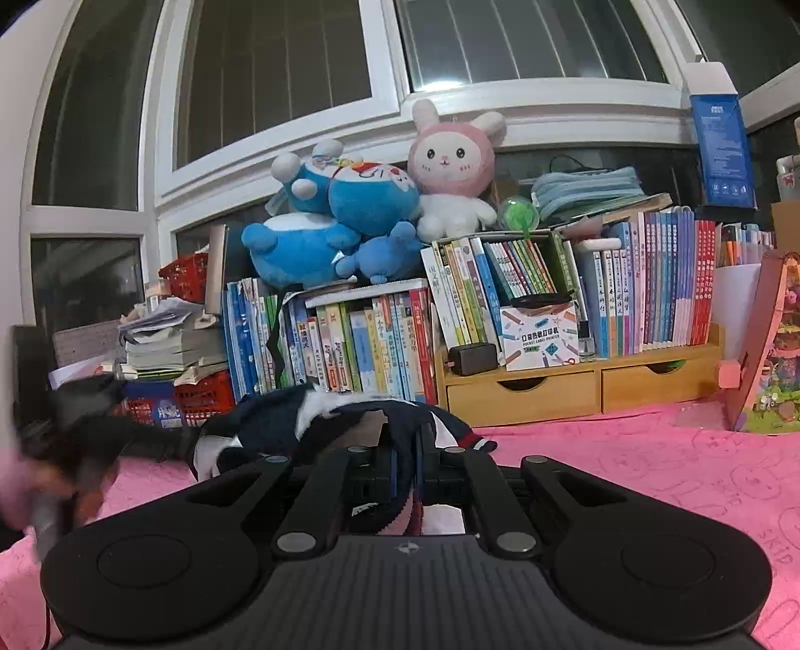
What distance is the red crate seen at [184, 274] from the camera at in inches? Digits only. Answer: 24
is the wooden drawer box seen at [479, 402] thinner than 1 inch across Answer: no
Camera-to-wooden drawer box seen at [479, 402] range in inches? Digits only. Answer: 22
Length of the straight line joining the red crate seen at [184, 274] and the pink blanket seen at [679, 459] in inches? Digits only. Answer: 33
